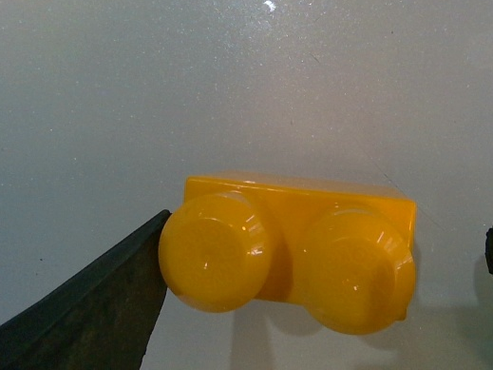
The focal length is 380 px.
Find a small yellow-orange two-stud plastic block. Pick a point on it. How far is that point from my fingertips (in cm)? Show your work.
Where the fingertips would meet: pixel (329, 227), depth: about 10.2 cm
Small yellow-orange two-stud plastic block: pixel (325, 246), depth: about 7.8 cm
Forward = object depth - fingertip depth = 7.8 - 10.2 = -2.4 cm
Right of the fingertips: about -0.3 cm
Down from the fingertips: about -0.1 cm
Straight-line distance = sqrt(forward^2 + right^2 + down^2) = sqrt((-2.4)^2 + (-0.3)^2 + (-0.1)^2) = 2.4 cm
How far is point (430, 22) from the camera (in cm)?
13.7
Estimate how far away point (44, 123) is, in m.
0.154
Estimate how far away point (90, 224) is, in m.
0.149
